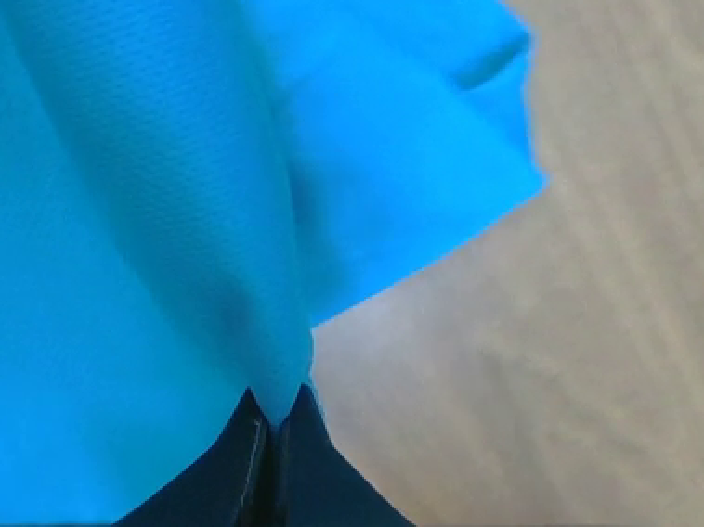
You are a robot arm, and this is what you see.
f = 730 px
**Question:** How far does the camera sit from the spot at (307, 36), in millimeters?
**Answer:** It's 211 mm away.

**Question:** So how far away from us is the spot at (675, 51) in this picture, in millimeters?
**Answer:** Roughly 237 mm from the viewpoint.

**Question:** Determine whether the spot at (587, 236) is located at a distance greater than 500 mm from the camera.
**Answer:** no

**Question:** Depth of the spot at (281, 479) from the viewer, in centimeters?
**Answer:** Estimated at 9.5 cm.

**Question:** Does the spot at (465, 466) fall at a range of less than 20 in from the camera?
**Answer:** yes

